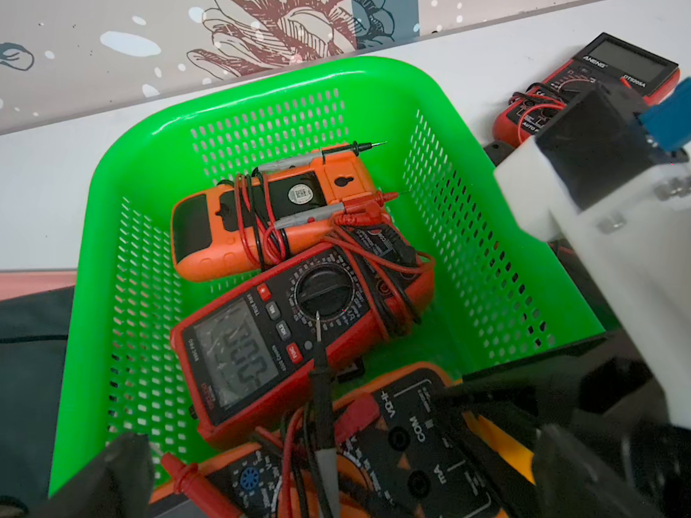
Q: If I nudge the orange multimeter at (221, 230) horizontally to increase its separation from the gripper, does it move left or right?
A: Left.
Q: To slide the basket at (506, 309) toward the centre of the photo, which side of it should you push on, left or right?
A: Right.
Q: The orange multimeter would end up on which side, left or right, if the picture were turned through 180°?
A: Right.
